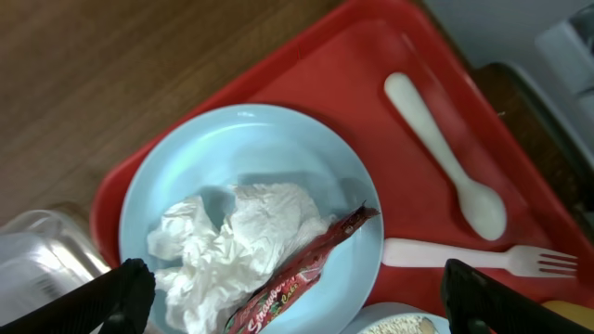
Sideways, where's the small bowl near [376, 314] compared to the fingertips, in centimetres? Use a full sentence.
To line the gripper up with the small bowl near [376, 314], it needs to move 6 cm right.
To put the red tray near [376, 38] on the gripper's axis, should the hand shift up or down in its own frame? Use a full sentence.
In gripper coordinates, the vertical direction toward the red tray near [376, 38] is up.
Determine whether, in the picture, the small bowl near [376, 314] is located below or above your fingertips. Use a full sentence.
In the picture, the small bowl near [376, 314] is below the fingertips.
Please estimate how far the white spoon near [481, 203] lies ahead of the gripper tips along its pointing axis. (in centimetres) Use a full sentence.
The approach-axis offset between the TCP and the white spoon near [481, 203] is 13 cm.
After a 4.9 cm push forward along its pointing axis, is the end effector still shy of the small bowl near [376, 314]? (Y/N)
Y
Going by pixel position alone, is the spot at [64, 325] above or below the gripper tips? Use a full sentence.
In the photo, the spot at [64, 325] is below the gripper tips.
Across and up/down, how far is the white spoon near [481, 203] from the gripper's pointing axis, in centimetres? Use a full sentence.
To line the gripper up with the white spoon near [481, 203] in its own frame, it should move 14 cm right and 6 cm down.
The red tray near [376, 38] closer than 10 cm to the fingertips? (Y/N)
N
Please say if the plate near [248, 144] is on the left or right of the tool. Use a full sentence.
Horizontally, the plate near [248, 144] is offset from the gripper to the left.
